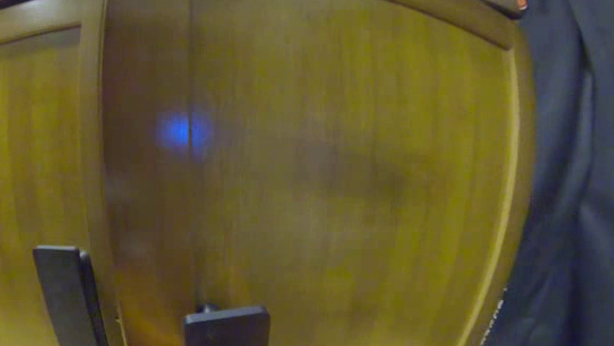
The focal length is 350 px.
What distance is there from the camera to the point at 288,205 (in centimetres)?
13.9

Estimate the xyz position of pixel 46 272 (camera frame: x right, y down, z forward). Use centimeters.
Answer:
(-11.4, 4.7, 11.3)

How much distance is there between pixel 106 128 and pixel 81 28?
56mm

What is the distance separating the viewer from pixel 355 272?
0.512 feet

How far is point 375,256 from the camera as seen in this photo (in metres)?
0.16

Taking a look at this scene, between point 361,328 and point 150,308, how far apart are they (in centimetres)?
11.0

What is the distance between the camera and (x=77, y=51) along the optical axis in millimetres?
111

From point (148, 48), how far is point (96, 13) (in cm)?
3.6

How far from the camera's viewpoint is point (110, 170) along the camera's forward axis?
10.9 centimetres

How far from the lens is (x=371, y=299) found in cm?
16.3

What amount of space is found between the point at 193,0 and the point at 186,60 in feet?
0.10

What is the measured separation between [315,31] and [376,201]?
0.09 metres

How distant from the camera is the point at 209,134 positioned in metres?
0.12

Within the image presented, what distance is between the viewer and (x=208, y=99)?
0.12 meters

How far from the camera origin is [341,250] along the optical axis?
0.15 meters

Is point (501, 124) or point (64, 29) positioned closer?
point (64, 29)

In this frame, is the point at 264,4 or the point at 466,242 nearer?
the point at 264,4

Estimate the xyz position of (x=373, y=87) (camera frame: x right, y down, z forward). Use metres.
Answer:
(0.029, -0.042, 0.142)

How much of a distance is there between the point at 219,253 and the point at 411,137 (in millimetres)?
103

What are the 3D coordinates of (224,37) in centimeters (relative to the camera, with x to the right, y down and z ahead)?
(-2.7, -5.9, 11.9)
